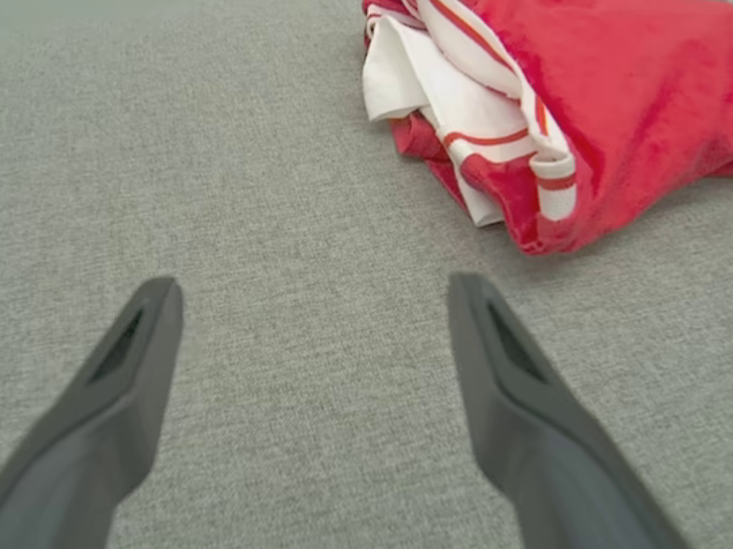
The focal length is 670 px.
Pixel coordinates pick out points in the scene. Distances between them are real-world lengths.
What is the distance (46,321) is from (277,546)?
9.8 cm

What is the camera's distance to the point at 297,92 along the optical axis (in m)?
0.293

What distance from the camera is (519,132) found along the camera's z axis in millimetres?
229

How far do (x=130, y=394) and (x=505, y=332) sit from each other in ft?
0.164

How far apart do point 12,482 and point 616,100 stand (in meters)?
0.216

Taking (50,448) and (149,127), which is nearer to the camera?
(50,448)

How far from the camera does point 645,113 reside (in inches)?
8.90

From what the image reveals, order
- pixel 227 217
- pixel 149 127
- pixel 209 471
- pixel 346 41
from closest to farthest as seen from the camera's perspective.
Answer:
pixel 209 471, pixel 227 217, pixel 149 127, pixel 346 41

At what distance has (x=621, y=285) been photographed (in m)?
0.218

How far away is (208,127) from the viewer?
0.888 feet

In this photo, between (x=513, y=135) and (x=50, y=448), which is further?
(x=513, y=135)

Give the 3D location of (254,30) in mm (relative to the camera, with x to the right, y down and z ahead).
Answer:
(-60, -131, 346)

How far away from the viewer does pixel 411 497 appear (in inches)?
6.58

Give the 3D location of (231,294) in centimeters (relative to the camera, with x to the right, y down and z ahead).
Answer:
(-4.2, 0.7, 20.4)

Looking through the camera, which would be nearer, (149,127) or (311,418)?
(311,418)

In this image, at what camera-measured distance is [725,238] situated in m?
0.237

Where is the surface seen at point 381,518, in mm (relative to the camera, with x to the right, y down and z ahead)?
(3, 58, 163)

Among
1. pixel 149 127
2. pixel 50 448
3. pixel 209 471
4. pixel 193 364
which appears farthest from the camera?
pixel 149 127

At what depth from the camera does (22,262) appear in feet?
0.687

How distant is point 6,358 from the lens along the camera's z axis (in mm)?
183

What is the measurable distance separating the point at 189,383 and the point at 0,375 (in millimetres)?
55

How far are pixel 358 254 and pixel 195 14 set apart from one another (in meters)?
0.229

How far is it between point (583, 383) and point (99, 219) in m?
0.164
